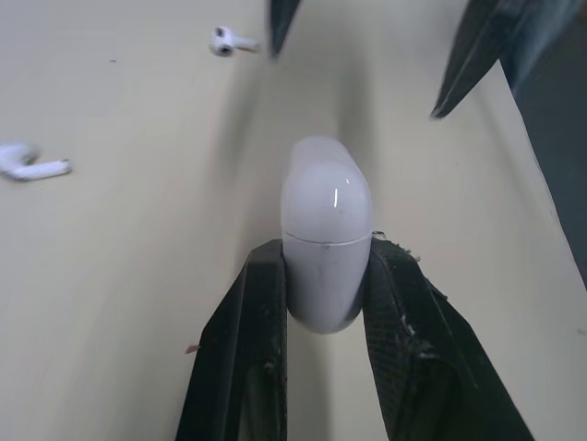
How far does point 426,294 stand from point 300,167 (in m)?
0.036

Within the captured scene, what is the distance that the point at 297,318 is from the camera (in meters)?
0.083

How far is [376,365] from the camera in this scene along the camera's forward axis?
2.94 inches

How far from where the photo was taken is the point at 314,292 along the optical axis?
0.255ft

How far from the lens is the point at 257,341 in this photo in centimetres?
6.2

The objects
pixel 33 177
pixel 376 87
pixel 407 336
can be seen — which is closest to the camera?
pixel 407 336

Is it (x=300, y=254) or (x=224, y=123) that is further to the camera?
(x=224, y=123)

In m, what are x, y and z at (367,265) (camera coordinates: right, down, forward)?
(0.016, 0.010, 0.081)

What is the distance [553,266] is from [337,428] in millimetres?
140

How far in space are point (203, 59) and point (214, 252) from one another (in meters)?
0.141

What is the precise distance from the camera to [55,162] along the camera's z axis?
0.166m

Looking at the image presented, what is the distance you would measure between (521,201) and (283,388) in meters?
0.196

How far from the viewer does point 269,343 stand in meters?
0.062

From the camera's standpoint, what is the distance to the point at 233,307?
0.068 m

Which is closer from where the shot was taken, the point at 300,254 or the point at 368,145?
the point at 300,254

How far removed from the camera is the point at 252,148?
0.196 metres

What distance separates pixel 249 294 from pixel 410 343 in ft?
0.098

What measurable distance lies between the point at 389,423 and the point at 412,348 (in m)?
0.020

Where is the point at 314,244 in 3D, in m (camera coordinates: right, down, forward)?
(0.004, 0.005, 0.074)

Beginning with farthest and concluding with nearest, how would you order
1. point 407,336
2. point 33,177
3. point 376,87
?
point 376,87, point 33,177, point 407,336

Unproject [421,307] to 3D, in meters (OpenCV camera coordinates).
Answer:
(0.023, 0.016, 0.066)

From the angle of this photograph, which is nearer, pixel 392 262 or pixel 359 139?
pixel 392 262

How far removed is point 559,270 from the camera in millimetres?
177
